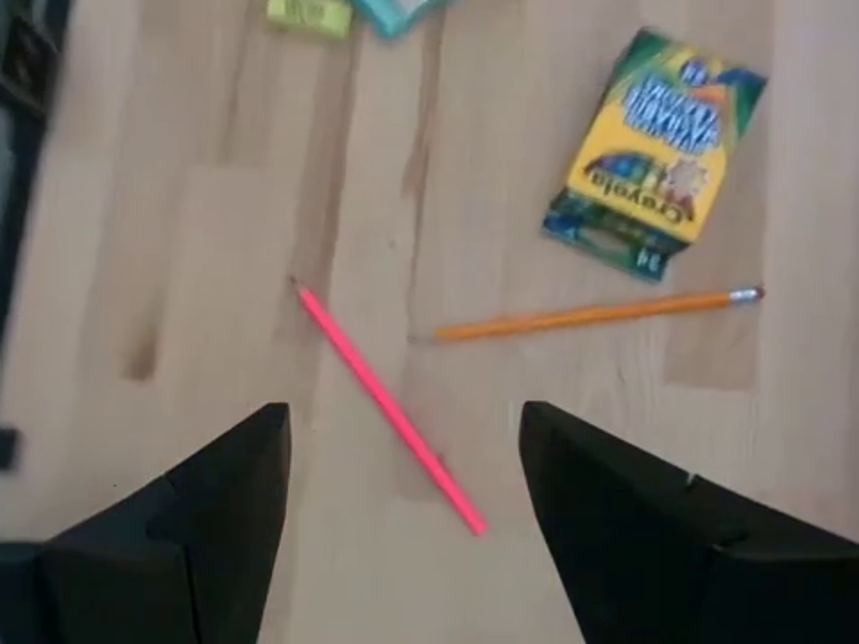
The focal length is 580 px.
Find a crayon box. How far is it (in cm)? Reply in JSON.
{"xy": [629, 208], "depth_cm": 29.5}
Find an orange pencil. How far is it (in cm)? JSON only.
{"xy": [514, 324], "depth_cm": 31.6}
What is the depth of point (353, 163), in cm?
33.6
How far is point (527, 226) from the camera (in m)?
0.325
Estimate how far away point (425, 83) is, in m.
0.338
